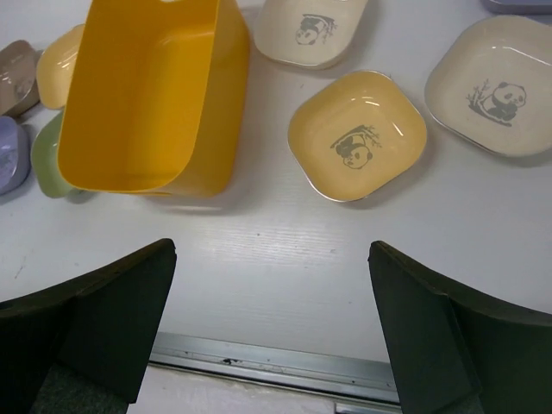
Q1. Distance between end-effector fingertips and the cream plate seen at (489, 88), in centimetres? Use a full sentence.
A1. The separation between the fingertips and the cream plate seen at (489, 88) measures 37.0 centimetres.

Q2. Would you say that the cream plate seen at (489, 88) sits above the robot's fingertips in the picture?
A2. Yes.

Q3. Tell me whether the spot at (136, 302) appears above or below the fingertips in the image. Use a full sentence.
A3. The spot at (136, 302) appears below the fingertips in the image.

